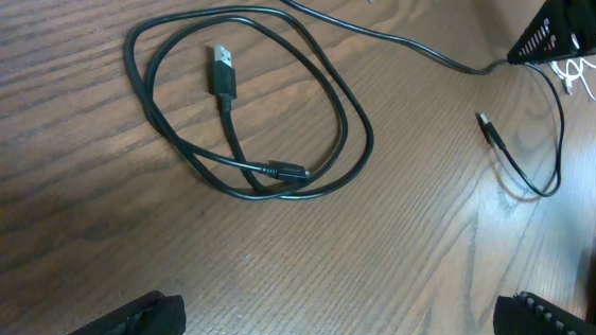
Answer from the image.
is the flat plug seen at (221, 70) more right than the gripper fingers No.
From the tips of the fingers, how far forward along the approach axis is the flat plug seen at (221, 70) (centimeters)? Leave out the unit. 15.6
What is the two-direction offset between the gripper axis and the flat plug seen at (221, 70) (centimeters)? left: 7.5, up: 4.5
